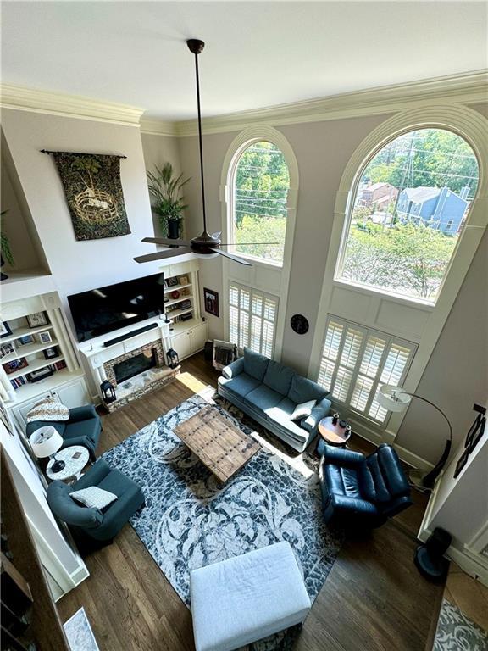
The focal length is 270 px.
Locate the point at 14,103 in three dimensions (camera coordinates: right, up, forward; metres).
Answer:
(-2.70, 2.61, 3.23)

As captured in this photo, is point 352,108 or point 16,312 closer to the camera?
point 352,108

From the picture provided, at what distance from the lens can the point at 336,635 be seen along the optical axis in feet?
8.87

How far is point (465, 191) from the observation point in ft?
10.2

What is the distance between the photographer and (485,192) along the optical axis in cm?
289

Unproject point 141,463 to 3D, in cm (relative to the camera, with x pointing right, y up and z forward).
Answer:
(-159, -214, 427)

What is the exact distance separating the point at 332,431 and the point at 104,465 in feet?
10.8

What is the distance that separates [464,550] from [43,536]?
4411 millimetres

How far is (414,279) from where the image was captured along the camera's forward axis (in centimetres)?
366

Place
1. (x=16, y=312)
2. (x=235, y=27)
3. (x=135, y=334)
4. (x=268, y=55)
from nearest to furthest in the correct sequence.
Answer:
(x=235, y=27), (x=268, y=55), (x=16, y=312), (x=135, y=334)

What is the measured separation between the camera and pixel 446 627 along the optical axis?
275cm

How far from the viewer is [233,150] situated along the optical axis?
15.5ft

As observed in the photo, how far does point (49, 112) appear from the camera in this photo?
350 centimetres

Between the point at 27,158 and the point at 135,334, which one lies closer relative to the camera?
the point at 27,158

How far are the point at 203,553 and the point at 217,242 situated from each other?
3.56m

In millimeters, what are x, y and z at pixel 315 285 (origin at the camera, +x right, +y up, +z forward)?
(1169, 657, 4477)

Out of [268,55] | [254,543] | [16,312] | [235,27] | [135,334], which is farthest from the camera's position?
[135,334]

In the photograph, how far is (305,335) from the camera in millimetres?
4945

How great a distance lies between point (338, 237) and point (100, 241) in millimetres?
3725

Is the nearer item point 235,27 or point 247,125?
point 235,27

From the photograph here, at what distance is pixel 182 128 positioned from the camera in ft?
17.1

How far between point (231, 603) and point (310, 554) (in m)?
1.20

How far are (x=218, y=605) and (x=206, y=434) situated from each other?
209 centimetres
